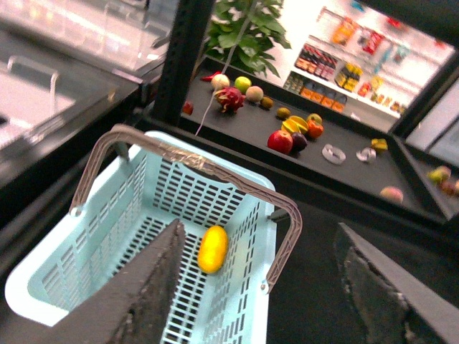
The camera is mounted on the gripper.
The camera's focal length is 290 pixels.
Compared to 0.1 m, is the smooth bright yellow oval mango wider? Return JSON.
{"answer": false}
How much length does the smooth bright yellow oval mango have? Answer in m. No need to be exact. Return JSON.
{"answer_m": 0.11}
